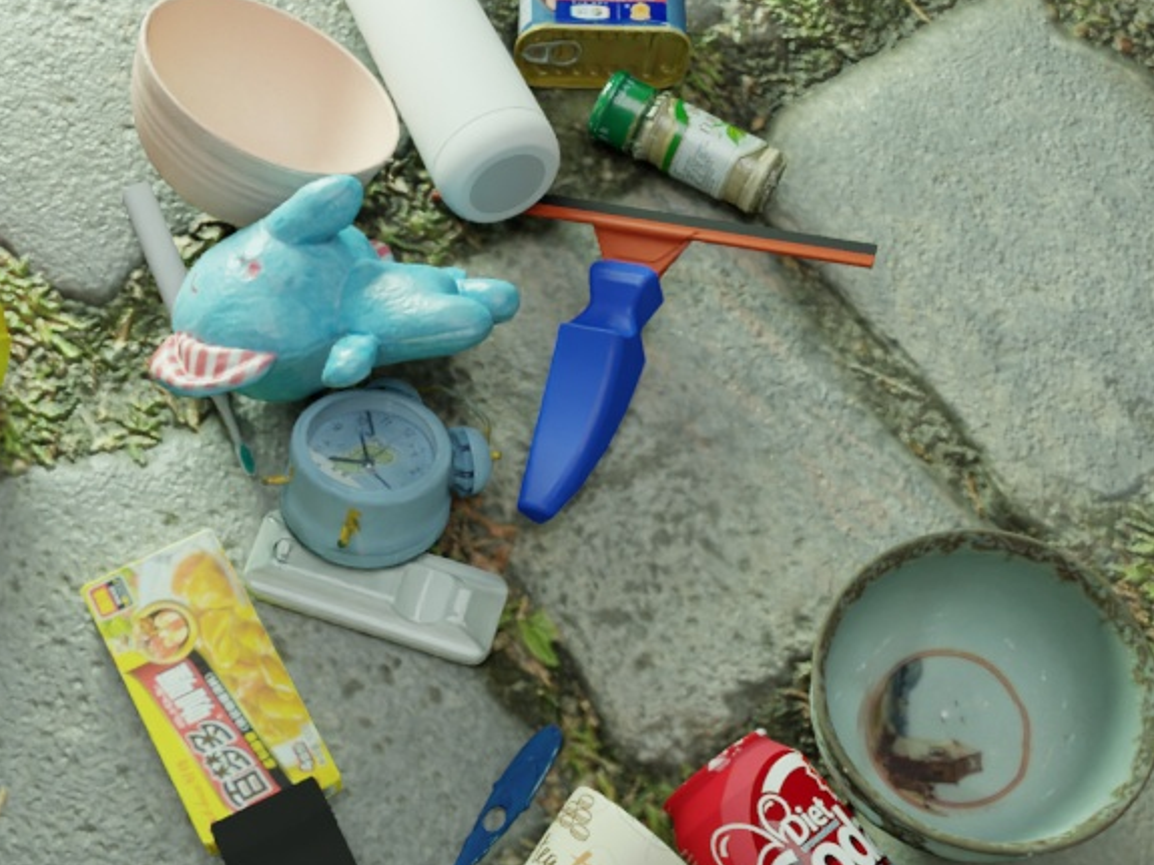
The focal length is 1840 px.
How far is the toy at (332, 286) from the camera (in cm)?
92.9
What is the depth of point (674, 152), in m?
1.008
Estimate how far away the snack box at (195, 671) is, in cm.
92.5
